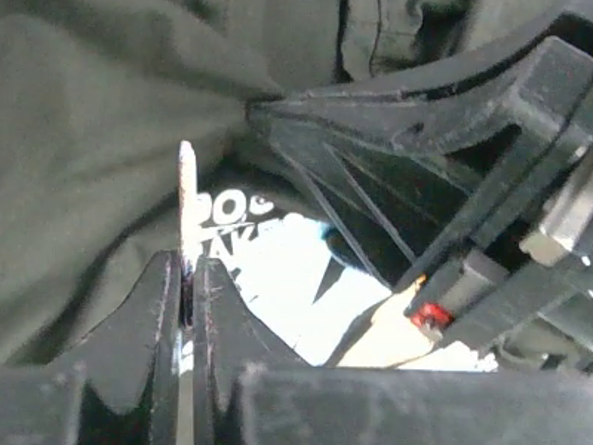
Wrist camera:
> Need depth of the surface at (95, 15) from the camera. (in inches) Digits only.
7.4
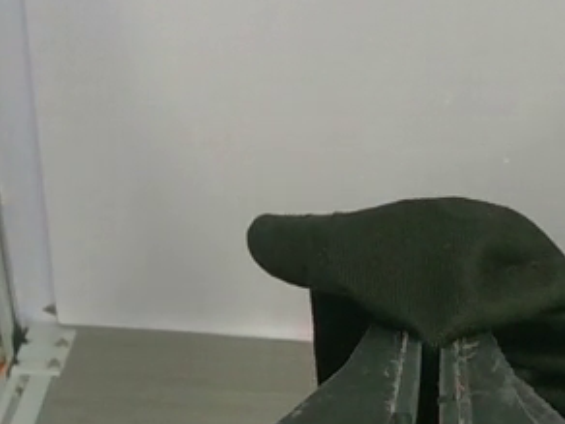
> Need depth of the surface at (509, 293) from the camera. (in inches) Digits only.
5.1
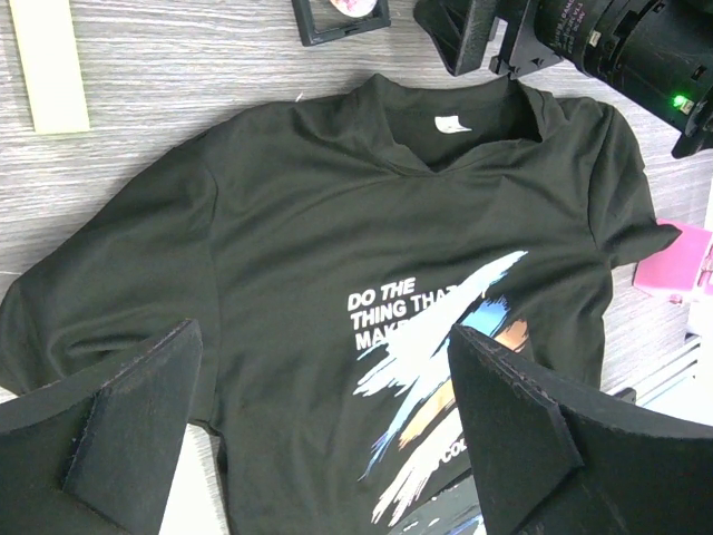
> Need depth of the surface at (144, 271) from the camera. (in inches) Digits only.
10.3
